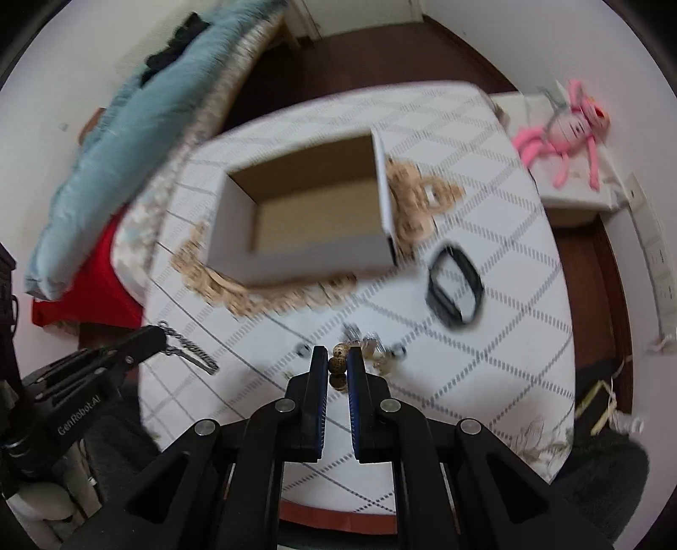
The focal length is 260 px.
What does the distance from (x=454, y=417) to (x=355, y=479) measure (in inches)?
4.21

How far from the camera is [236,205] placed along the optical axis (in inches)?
10.95

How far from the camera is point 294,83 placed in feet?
3.787

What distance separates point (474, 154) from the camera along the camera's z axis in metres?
0.250

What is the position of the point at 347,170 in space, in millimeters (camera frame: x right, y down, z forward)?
(12, -128, 265)

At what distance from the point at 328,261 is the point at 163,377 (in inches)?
11.30

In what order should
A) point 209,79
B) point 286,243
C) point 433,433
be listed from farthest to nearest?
point 209,79 > point 286,243 > point 433,433

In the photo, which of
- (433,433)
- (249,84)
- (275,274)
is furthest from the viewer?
(249,84)

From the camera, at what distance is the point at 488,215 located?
0.746 ft

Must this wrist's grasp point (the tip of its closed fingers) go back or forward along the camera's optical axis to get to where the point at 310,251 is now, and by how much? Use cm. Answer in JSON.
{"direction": "forward", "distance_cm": 7.5}

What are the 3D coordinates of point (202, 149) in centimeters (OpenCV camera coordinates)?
(-27.0, -27.7, 42.1)

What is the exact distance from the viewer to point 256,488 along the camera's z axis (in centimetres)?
4.3

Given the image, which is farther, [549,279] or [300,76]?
[300,76]

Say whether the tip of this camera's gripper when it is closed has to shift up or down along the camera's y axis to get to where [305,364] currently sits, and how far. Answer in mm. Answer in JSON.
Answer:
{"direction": "down", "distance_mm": 37}

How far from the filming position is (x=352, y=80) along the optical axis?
1019 mm

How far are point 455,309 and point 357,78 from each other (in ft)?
4.464

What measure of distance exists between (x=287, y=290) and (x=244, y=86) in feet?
6.111

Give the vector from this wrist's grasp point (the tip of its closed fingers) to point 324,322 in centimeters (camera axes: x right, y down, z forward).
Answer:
(-1.3, -0.4, 11.9)

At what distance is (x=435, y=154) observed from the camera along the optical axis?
264mm

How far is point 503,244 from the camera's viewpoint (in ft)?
0.707

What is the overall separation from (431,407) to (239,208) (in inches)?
11.47

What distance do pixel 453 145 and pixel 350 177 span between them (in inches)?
5.38

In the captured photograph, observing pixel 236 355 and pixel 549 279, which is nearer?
pixel 549 279

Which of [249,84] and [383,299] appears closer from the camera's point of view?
[383,299]

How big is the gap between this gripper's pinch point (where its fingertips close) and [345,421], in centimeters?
12.1

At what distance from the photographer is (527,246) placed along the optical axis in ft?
0.676

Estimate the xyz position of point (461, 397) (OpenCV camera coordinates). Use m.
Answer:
(0.108, 0.095, 0.192)
